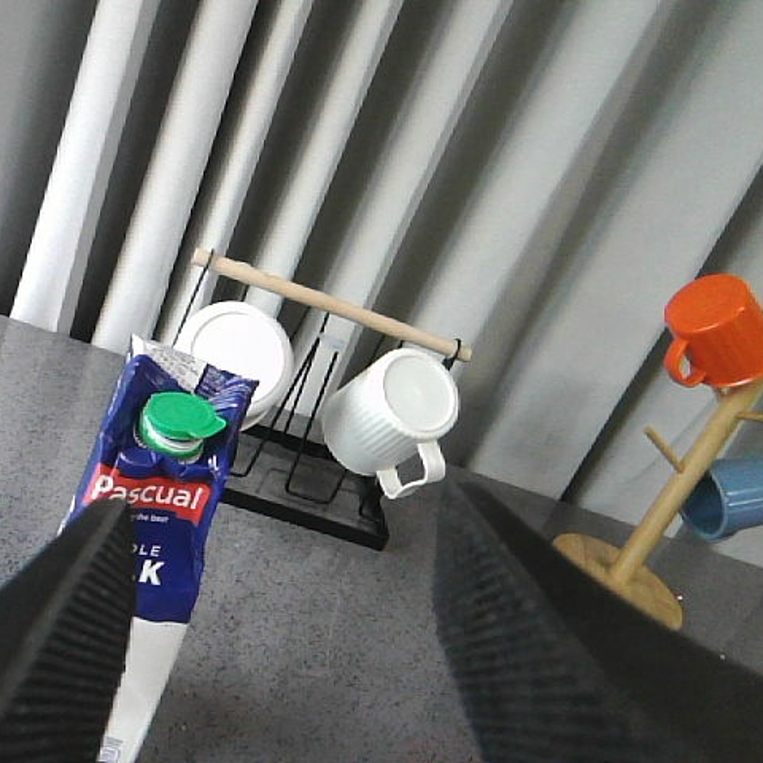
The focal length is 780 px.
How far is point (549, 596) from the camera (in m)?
0.081
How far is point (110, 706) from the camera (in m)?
0.101
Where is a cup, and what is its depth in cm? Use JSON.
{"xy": [388, 417], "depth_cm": 58.5}
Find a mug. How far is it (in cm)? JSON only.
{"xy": [741, 493], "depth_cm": 71.5}
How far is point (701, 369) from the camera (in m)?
0.665
